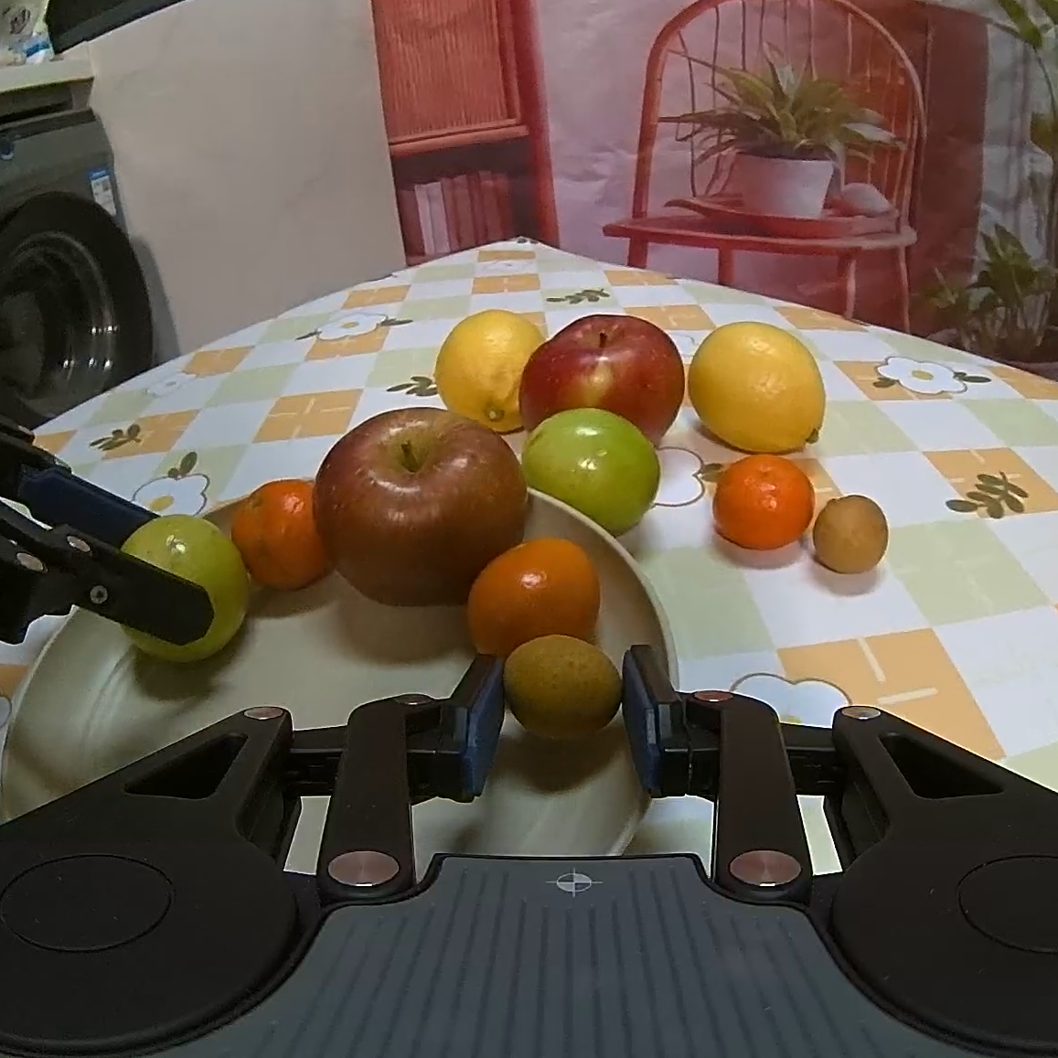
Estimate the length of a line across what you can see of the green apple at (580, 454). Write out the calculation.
Actual size ≈ 4.8 cm
Endpoints: (535, 428), (655, 497)
Size in the image = √((655 − 535)² + (497 − 428)²) = 138 px
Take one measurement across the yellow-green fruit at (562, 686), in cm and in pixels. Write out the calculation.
Actual size ≈ 2.2 cm
Endpoints: (562, 635), (562, 739)
Size in the image = 739 − 635 = 104 px
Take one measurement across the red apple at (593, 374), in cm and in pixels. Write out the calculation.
Actual size ≈ 6.4 cm
Endpoints: (525, 367), (684, 384)
Size in the image = √((684 − 525)² + (384 − 367)²) = 160 px
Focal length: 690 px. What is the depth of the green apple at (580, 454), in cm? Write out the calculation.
Depth = focal length × actual size / size in the image = 690 × 4.8 / 138 = 24.0 cm
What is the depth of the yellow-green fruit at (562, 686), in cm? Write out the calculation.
Depth = focal length × actual size / size in the image = 690 × 2.2 / 104 = 14.6 cm
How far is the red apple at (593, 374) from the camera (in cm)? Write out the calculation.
Depth = focal length × actual size / size in the image = 690 × 6.4 / 160 = 27.6 cm
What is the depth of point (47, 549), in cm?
12.8
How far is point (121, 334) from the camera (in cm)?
104.7
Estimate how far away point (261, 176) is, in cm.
106.0
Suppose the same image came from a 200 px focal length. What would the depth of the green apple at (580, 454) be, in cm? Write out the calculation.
Depth = focal length × actual size / size in the image = 200 × 4.8 / 138 = 7.0 cm
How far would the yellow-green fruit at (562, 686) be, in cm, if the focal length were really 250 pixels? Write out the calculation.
Depth = focal length × actual size / size in the image = 250 × 2.2 / 104 = 5.3 cm
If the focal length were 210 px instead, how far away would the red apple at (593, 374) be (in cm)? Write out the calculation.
Depth = focal length × actual size / size in the image = 210 × 6.4 / 160 = 8.4 cm
